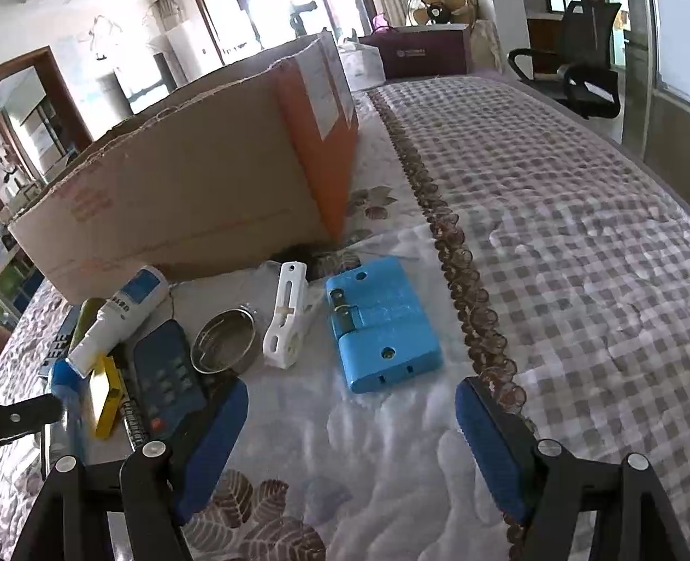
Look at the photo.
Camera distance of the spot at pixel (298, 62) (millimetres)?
162mm

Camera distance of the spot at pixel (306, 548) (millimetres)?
100mm

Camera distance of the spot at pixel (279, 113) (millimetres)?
151mm

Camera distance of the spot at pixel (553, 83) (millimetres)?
1119mm

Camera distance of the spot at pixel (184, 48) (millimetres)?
3413mm

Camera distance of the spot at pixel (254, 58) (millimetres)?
307mm

